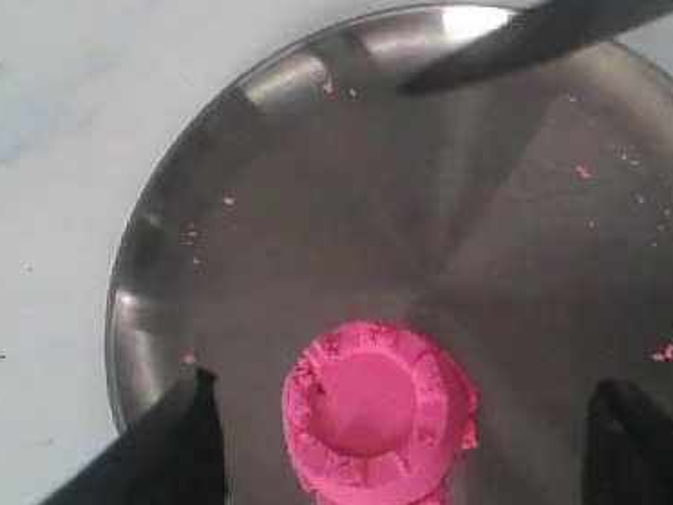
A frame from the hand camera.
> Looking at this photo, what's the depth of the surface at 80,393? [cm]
about 38.1 centimeters
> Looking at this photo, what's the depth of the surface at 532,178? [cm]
about 37.1 centimeters
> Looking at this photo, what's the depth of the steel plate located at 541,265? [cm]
about 35.5 centimeters
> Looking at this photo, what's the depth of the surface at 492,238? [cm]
about 36.5 centimeters
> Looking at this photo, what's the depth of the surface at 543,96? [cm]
about 38.3 centimeters
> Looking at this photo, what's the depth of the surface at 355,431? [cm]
about 31.8 centimeters
